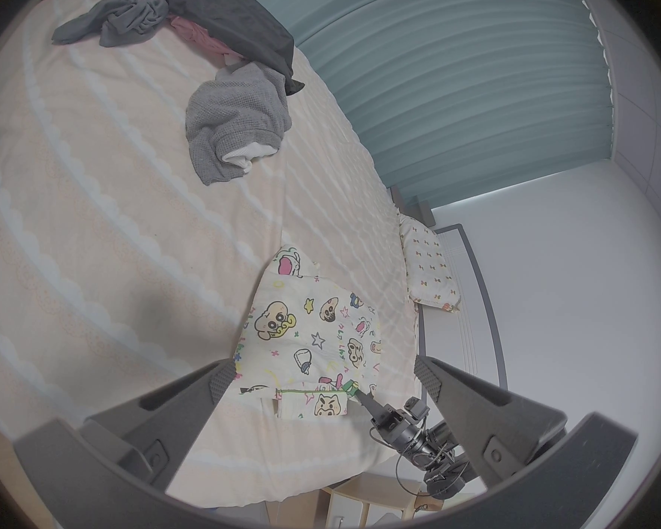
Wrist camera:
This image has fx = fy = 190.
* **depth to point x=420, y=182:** 1564 millimetres.
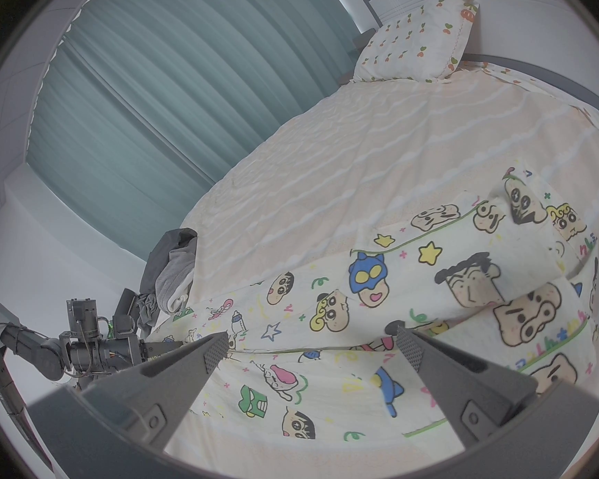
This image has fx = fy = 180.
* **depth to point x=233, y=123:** 1212 millimetres.
